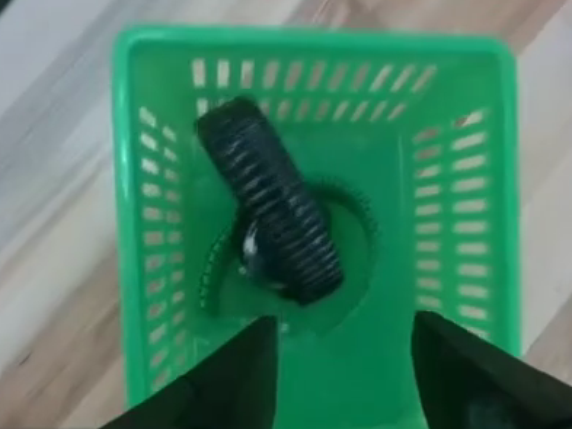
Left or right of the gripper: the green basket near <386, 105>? right
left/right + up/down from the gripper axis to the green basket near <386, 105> 0.7 inches to the right, 1.8 inches up
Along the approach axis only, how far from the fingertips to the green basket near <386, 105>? 3.1 inches
